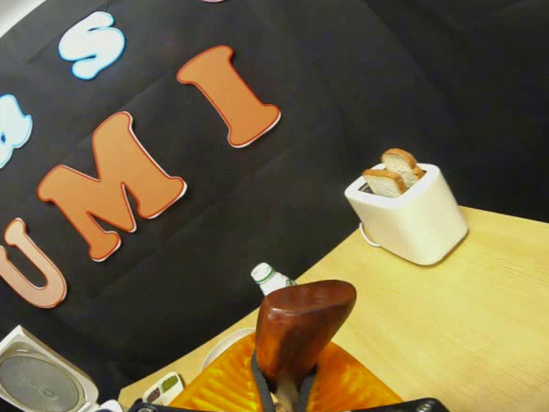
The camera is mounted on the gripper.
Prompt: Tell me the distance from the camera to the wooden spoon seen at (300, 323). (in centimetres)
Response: Roughly 8.9 cm

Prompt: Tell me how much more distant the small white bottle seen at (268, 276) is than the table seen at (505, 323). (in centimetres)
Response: Roughly 22.8 cm

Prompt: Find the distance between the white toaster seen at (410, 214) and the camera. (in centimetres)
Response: Roughly 44.3 cm

